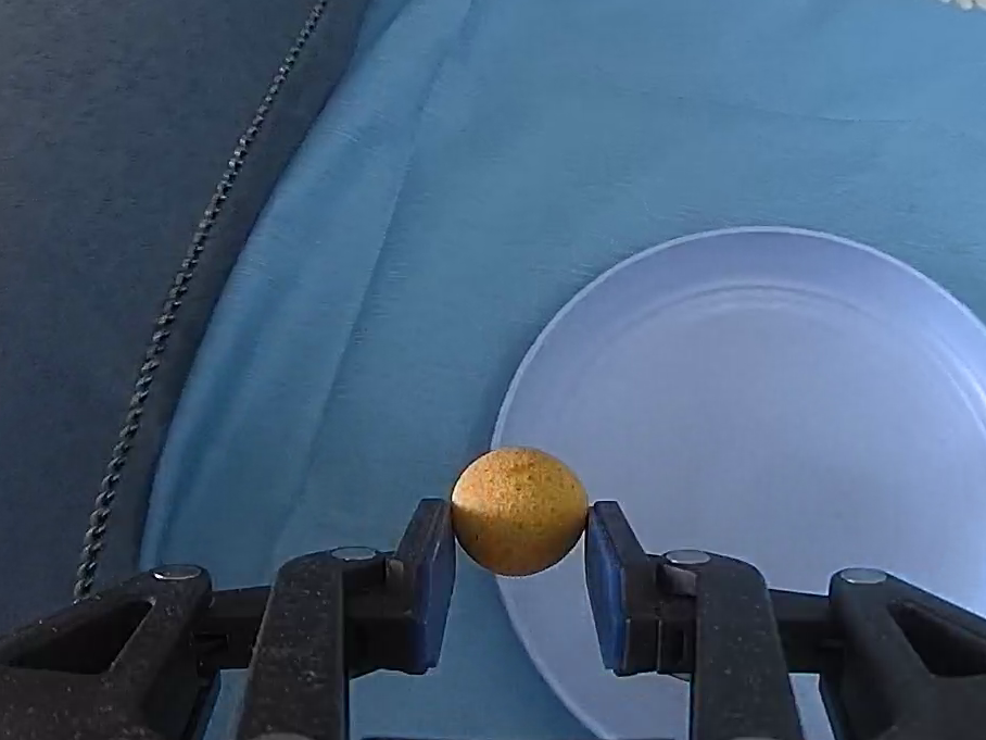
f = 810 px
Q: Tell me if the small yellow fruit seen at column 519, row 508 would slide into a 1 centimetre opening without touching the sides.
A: no
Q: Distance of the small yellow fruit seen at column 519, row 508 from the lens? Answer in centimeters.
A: 13.2 centimetres
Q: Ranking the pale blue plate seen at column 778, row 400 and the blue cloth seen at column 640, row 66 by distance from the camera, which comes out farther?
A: the blue cloth
